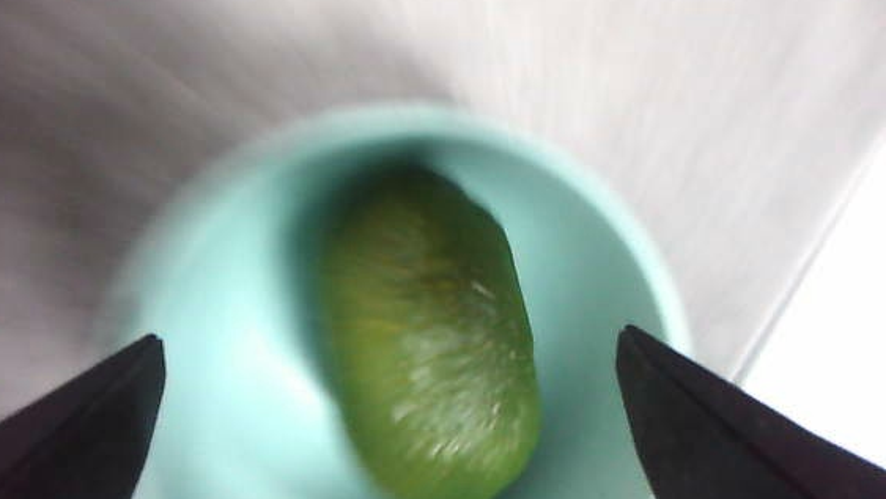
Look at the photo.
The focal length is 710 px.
<question>What's the remaining forward stroke to the teal bowl @ (243, 432) (cm)?</question>
<answer>Approximately 5.2 centimetres.</answer>
<question>Which side of the fingers is the teal bowl @ (243, 432) on, and how far over (cm)?</question>
<answer>4.2 centimetres left.</answer>
<question>up/down in my cam frame to face the teal bowl @ (243, 432)</question>
<answer>Down.</answer>
